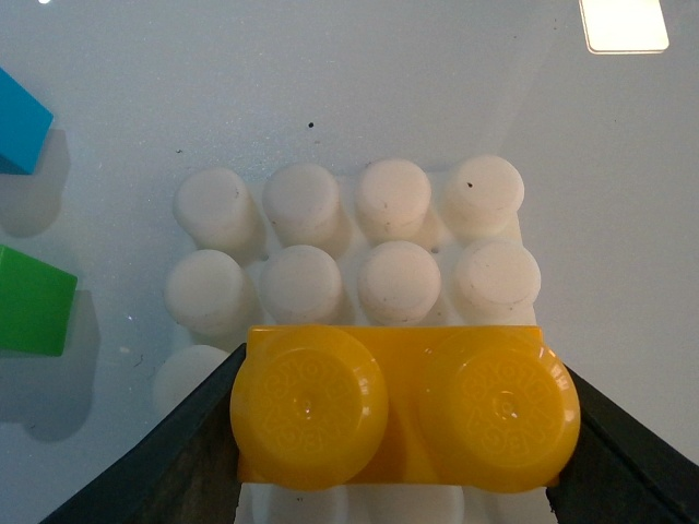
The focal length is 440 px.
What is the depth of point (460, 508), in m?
0.127
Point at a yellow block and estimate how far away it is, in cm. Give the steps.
Position in the image: (460, 406)
Edges: (230, 407), (579, 409)
Apparent size = √((579 − 230)² + (409 − 407)²) = 349 px
Real size ≈ 5.7 cm
Distance from the camera = focal length × real size / apparent size = 440 × 5.7 / 349 = 7.2 cm
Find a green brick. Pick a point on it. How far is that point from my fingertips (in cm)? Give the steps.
Where the fingertips would meet: at (386, 359), depth ≈ 10.2 cm
Green brick: at (37, 292), depth ≈ 14.6 cm
Ahead = object depth − fingertip depth = 14.6 − 10.2 = 4.4 cm
Right of the fingertips ≈ -11.4 cm
Down from the fingertips ≈ -1.3 cm
Straight-line distance = √(ahead² + right² + down²) = √(4.4² + (-11.4)² + (-1.3)²) = 12.3 cm
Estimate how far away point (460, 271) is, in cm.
13.9
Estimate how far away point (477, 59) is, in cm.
19.7
